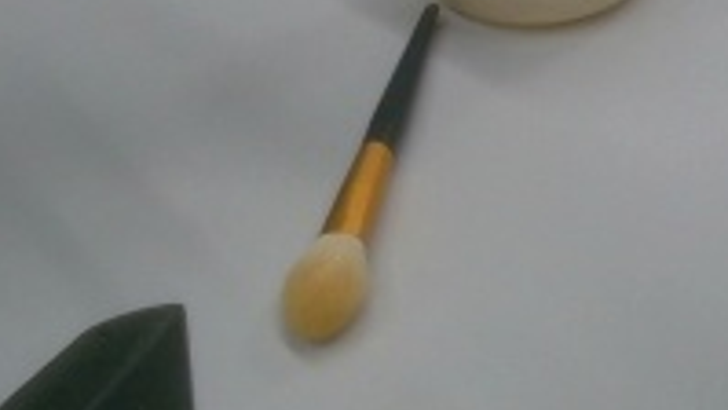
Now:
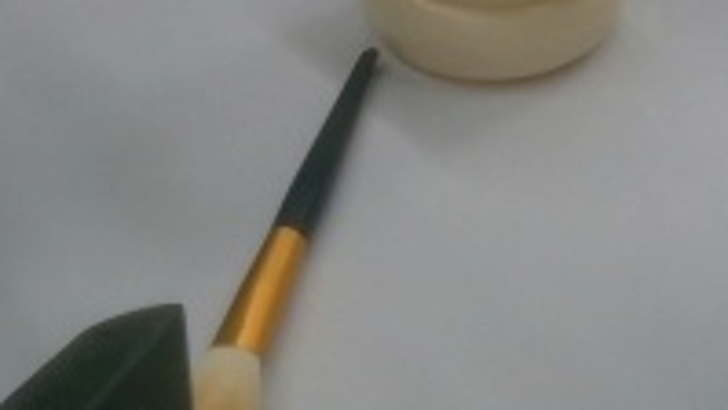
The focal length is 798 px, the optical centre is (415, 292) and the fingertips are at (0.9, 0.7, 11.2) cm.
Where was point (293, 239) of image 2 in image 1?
[382, 150]
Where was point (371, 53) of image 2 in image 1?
[433, 7]
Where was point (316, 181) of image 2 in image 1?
[397, 103]
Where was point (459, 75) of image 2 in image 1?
[511, 21]
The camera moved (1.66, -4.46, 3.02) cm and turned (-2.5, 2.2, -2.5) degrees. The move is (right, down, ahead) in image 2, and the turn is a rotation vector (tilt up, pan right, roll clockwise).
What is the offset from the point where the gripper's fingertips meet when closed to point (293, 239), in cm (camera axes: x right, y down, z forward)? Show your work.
In image 1: (382, 150)
Lens distortion: small
Without the rotation = (382, 150) rotated by (2.5, -2.2, 2.5) degrees = (358, 111)
Parallax in y = 111 - 239 = -128 px
Pixels from centre = 111 - 292 = -181 px
Depth = (focal length * move down - pixels from centre * move ahead) / parallax = (798 * (-4.46) - (-181) * 3.02) / (-128) = (-3559.08 - (-546.62)) / (-128) = -3012.46 / (-128) = 23.5 cm
Right of the camera = (x - centre x) * depth / focal length = (293 - 415) * 23.5 / 798 = -3.6 cm
Down from the camera = (y - centre y) * depth / focal length = (239 - 292) * 23.5 / 798 = -1.6 cm
Offset = (right, down, depth) - fingertips = (-3.6, -1.6, 23.5) - (0.9, 0.7, 11.2) = (-4.5, -2.3, 12.3) cm
Is that point where the fingertips would close? no
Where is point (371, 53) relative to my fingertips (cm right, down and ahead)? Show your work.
In image 1: (433, 7)
Lens distortion: small
Without the rotation = (433, 7) rotated by (2.5, -2.2, 2.5) degrees = (416, -32)
Parallax in y = -32 - 53 = -85 px
Pixels from centre = -32 - 292 = -324 px
Depth = (focal length * move down - pixels from centre * move ahead) / parallax = (798 * (-4.46) - (-324) * 3.02) / (-85) = (-3559.08 - (-978.48)) / (-85) = -2580.6 / (-85) = 30.4 cm
Right of the camera = (x - centre x) * depth / focal length = (371 - 415) * 30.4 / 798 = -1.7 cm
Down from the camera = (y - centre y) * depth / focal length = (53 - 292) * 30.4 / 798 = -9.1 cm
Offset = (right, down, depth) - fingertips = (-1.7, -9.1, 30.4) - (0.9, 0.7, 11.2) = (-2.6, -9.8, 19.2) cm
Is that point where the fingertips would close? no
